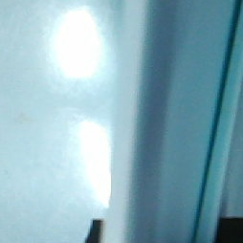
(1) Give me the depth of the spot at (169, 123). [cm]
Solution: 7.7 cm
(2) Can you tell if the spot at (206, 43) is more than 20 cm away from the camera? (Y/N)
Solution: N
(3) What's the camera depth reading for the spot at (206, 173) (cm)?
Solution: 9.9 cm
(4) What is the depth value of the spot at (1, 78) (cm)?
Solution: 19.2 cm
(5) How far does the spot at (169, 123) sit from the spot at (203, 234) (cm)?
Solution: 3.0 cm
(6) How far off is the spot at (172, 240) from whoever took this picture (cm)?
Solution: 8.4 cm
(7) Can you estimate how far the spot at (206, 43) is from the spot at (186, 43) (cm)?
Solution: 1.2 cm
